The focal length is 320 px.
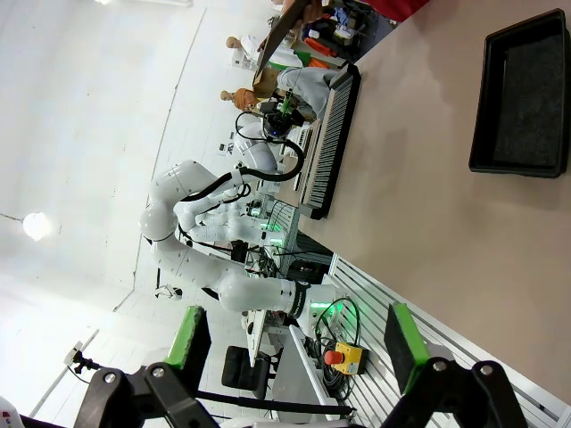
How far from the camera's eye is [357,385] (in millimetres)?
784

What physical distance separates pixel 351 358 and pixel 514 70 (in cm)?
72.9

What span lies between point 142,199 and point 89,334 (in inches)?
98.14

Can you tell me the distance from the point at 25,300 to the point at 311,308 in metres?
4.49

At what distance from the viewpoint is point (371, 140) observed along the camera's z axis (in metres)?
0.71

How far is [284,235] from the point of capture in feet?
7.40

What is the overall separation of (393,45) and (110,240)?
5.56 m

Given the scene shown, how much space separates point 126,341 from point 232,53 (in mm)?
4779

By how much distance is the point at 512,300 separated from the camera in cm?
26.0

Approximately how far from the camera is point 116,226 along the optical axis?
16.507ft

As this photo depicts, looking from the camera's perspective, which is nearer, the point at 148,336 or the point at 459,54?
the point at 459,54

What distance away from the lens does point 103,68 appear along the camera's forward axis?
4461 millimetres

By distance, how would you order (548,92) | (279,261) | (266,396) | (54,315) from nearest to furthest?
(548,92) < (279,261) < (266,396) < (54,315)

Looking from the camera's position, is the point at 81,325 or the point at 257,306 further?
the point at 81,325

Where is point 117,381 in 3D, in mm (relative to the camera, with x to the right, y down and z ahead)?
(-55, 52, 85)

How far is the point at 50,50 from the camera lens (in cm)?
405.8

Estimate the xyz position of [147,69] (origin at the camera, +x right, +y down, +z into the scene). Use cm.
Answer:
(-237.3, -260.2, 467.2)

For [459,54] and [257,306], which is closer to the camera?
[459,54]

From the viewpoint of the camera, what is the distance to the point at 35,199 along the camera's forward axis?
4.52 meters

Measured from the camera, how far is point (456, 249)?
1.210 feet

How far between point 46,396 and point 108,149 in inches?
159.00

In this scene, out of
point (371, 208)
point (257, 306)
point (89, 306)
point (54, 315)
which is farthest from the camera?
point (89, 306)

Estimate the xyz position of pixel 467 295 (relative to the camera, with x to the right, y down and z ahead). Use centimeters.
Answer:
(21.0, 8.6, 33.0)
